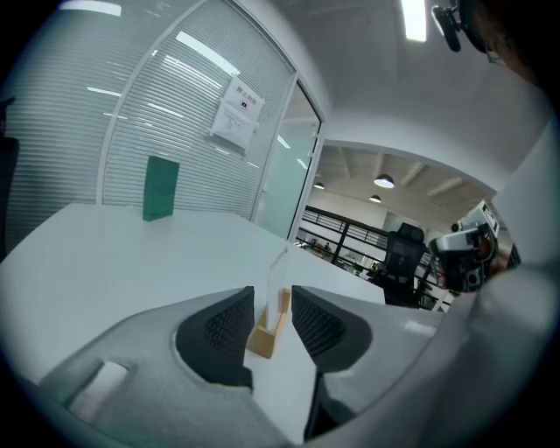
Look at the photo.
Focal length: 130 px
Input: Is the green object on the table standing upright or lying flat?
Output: The green object is standing upright.
Input: Judging from the image, how far is pixel x=288, y=133 from the point at x=265, y=335 (cm)? Round it.
Output: 167 cm
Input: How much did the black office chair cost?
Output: Can't tell from the photo.
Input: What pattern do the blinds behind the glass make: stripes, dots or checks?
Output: Stripes
